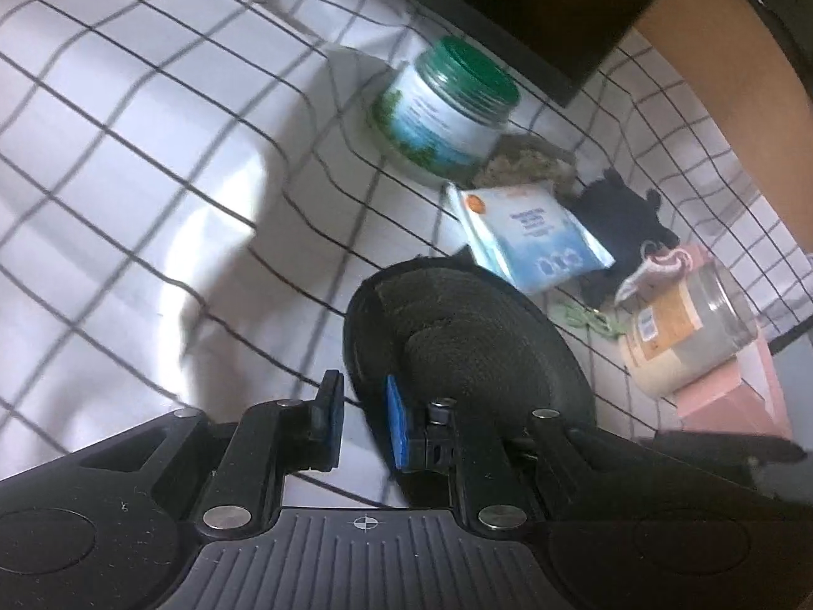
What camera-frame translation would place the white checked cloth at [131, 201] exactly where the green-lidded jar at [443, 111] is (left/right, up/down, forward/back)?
Right by 14.5 centimetres / up by 6.6 centimetres / forward by 9.0 centimetres
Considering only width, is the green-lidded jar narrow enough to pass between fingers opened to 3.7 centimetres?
No
